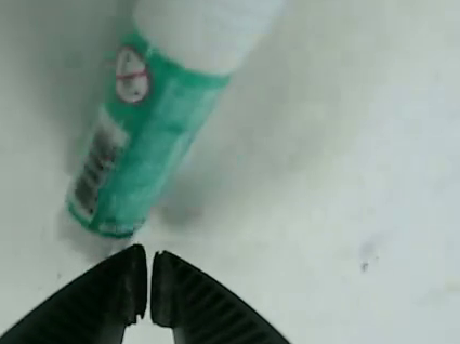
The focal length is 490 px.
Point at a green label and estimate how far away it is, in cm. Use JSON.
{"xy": [157, 106], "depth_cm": 9.9}
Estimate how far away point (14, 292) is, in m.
0.181
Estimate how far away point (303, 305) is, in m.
0.142
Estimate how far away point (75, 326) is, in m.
0.103
